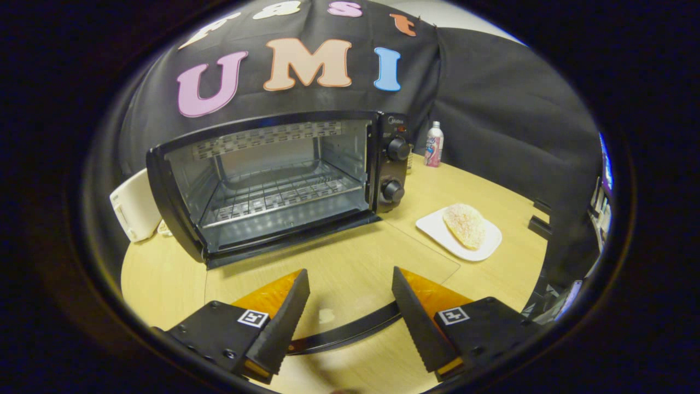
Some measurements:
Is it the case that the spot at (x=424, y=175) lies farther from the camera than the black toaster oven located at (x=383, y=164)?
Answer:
yes
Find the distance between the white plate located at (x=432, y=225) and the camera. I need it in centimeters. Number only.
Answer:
29.3
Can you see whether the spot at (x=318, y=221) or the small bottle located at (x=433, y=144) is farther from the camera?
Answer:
small bottle located at (x=433, y=144)
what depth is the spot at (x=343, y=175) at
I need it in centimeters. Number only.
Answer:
32.1
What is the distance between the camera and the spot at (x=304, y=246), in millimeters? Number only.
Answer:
261
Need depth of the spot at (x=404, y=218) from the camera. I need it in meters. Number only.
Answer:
0.328
